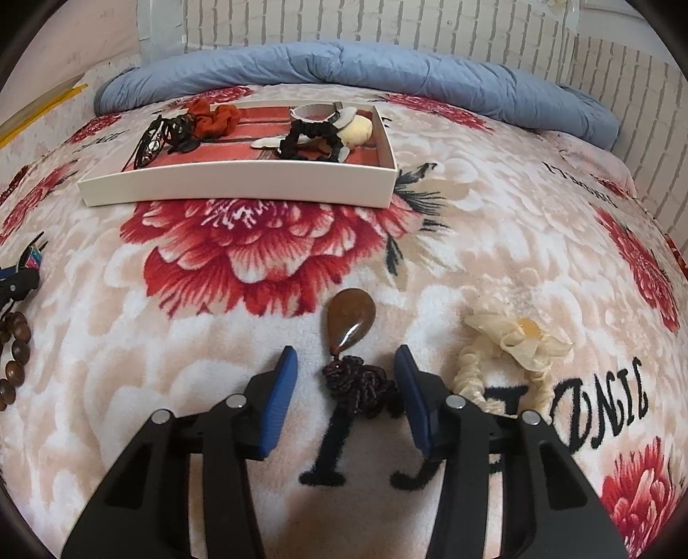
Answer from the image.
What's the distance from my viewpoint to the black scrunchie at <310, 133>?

220 mm

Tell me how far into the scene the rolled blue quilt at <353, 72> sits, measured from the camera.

554 mm

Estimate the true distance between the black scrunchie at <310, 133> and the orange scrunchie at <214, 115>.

184 mm

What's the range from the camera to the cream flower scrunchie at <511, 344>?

104 mm

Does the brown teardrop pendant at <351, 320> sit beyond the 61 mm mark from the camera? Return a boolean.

True

